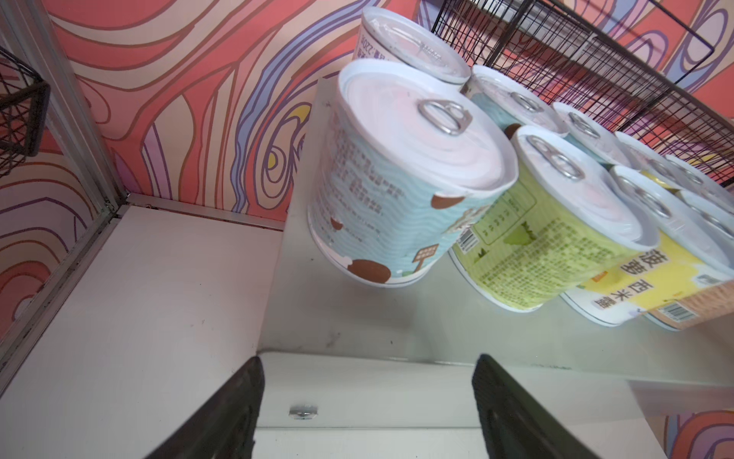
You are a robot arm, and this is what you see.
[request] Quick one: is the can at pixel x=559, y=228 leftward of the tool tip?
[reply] No
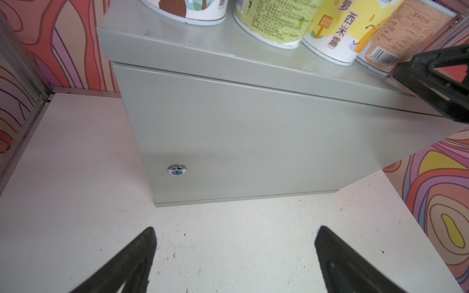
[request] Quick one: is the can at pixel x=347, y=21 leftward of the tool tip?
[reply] No
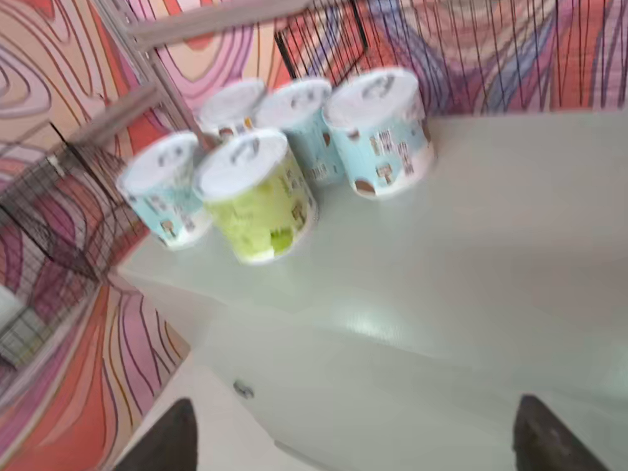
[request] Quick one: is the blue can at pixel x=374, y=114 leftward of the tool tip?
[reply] No
